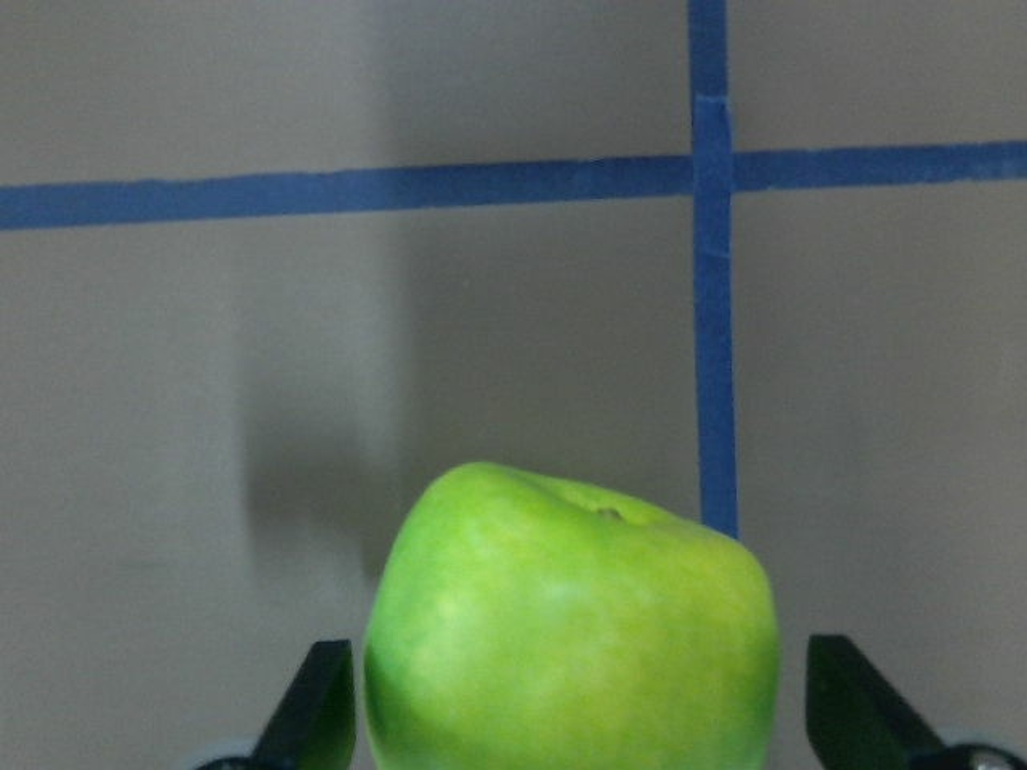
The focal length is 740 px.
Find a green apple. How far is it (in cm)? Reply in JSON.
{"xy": [565, 624], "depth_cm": 14.4}
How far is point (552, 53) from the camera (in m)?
0.184
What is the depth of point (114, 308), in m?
0.180
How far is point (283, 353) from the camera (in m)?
0.185
